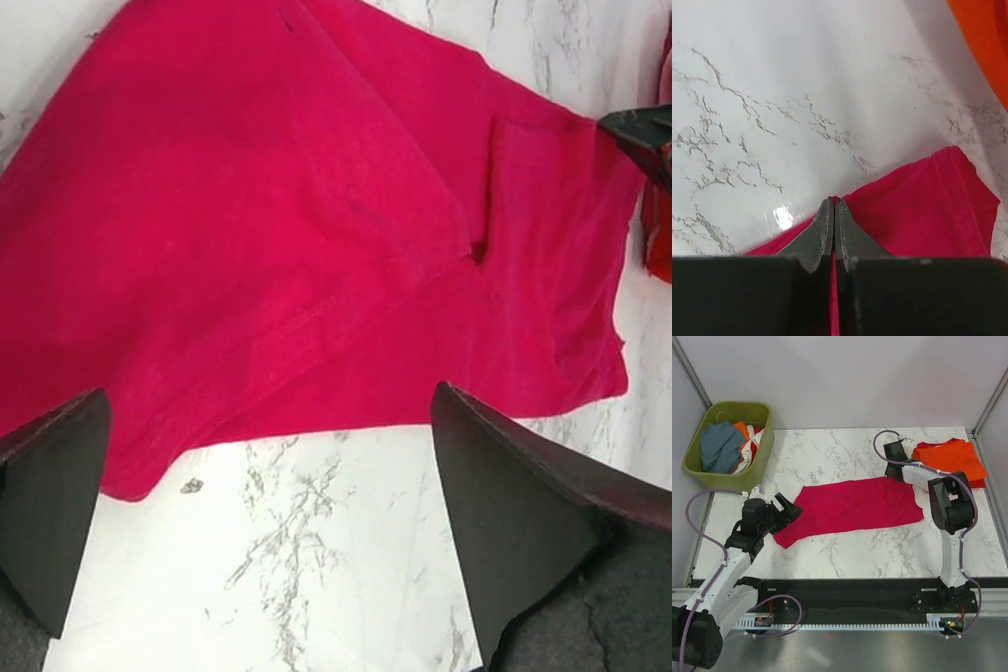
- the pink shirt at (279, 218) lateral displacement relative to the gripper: Right by 0.5cm
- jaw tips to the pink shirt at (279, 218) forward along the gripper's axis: 12.8cm
